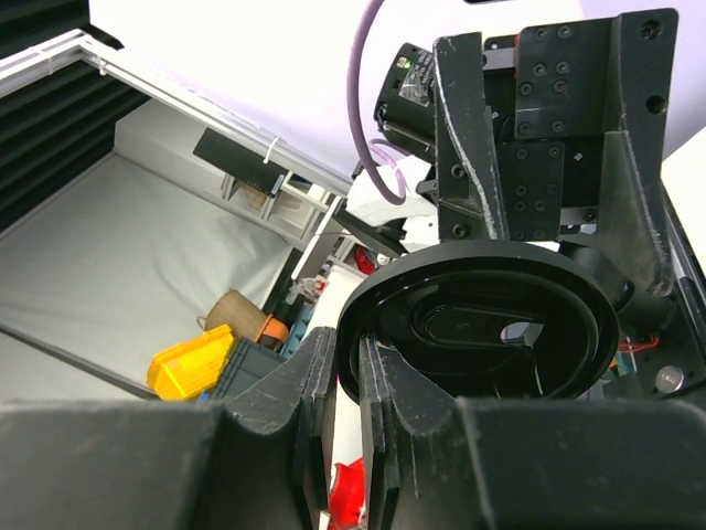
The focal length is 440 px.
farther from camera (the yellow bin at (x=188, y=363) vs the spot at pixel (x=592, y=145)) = the yellow bin at (x=188, y=363)
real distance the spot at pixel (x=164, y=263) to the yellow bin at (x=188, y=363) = 1.16 metres
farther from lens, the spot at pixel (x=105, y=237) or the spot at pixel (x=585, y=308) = the spot at pixel (x=105, y=237)
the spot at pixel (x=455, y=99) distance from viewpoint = 0.19 metres
